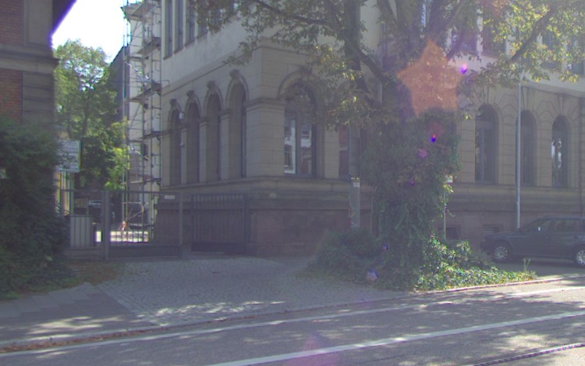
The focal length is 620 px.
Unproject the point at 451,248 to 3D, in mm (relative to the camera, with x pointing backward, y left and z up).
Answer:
(-13949, -3682, -1443)

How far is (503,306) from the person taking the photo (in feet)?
30.5

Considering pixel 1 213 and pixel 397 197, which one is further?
pixel 397 197

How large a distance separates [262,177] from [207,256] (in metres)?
3.31

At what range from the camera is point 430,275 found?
12976 millimetres

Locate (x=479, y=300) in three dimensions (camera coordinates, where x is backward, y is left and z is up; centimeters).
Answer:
(-1013, -315, -190)

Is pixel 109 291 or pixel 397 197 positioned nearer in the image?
pixel 109 291

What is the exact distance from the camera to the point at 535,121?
80.3 feet

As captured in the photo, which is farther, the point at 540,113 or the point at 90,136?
the point at 90,136

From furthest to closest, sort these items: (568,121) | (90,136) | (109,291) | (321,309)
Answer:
(90,136) > (568,121) > (109,291) > (321,309)

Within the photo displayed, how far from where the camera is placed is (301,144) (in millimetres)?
23907

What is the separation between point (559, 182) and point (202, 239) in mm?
14933

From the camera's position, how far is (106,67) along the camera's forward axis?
217 feet

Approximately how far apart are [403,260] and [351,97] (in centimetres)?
360

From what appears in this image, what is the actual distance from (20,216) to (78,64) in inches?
2336

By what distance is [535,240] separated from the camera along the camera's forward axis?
1786 cm

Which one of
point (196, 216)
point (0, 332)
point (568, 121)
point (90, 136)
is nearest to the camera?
point (0, 332)

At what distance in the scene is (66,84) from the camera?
2461 inches

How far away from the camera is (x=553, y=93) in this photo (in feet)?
82.1

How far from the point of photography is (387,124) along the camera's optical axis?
13.7m

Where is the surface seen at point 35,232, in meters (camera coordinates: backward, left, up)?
(-13.29, 4.96, -0.96)

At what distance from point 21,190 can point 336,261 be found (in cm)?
674

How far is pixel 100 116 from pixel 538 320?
62.5m
